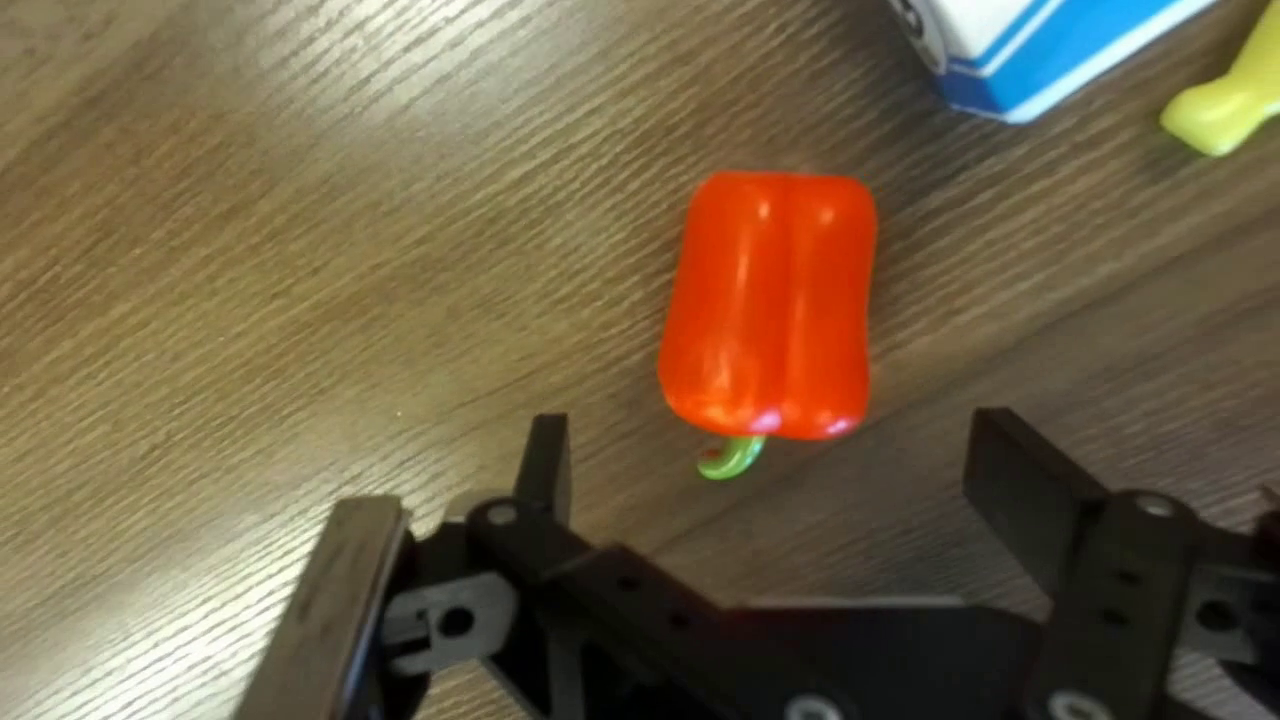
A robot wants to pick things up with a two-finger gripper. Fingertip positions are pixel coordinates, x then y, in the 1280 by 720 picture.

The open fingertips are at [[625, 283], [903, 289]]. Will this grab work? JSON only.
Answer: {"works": true}

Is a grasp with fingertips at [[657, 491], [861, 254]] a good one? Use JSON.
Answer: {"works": false, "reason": "slips"}

